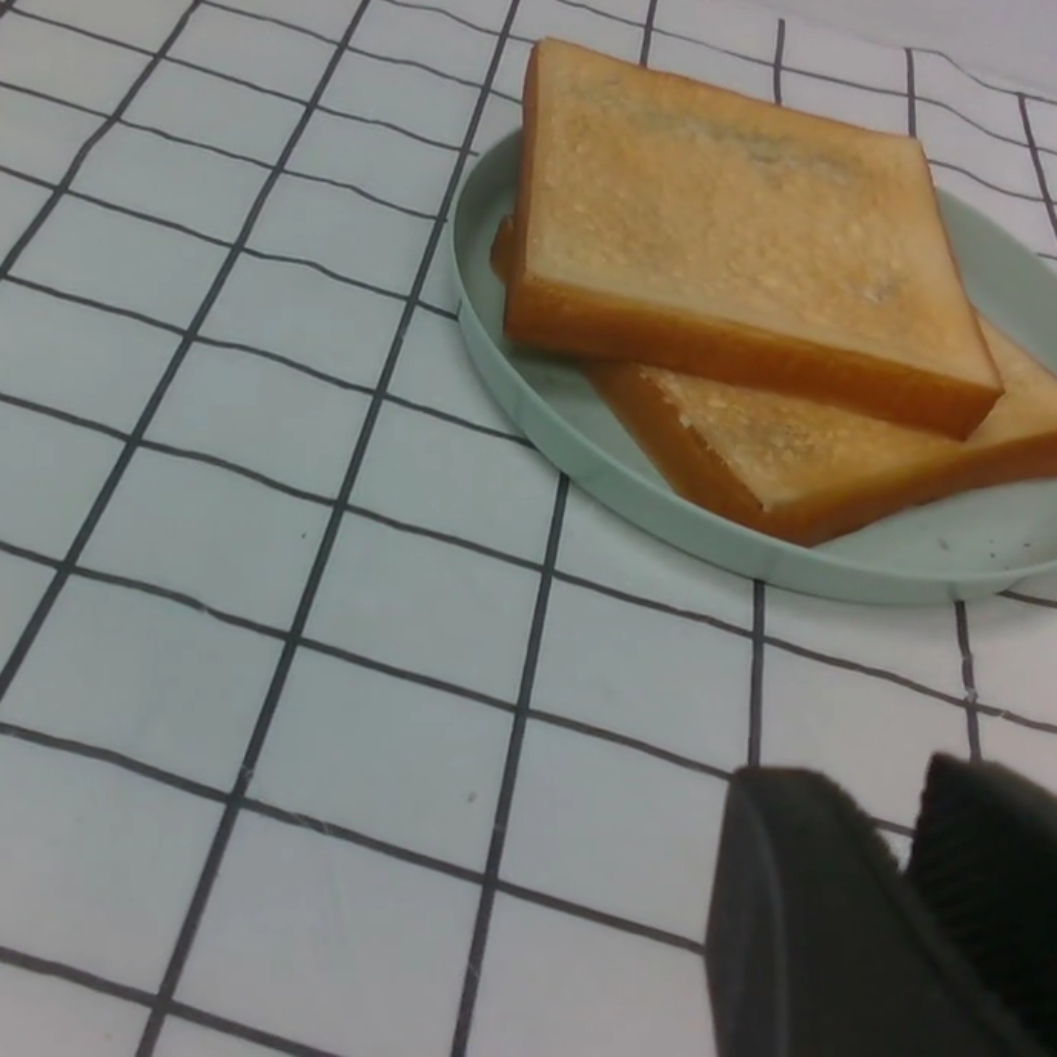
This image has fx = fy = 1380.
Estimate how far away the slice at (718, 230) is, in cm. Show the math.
True size ≈ 11.3 cm
Opposite edges: (519, 188), (961, 283)
Apparent size = √((961 − 519)² + (283 − 188)²) = 452 px
Distance = focal length × true size / apparent size = 1380 × 11.3 / 452 = 34.5 cm
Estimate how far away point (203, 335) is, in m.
0.322
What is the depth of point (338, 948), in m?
0.224
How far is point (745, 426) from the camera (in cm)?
30.8
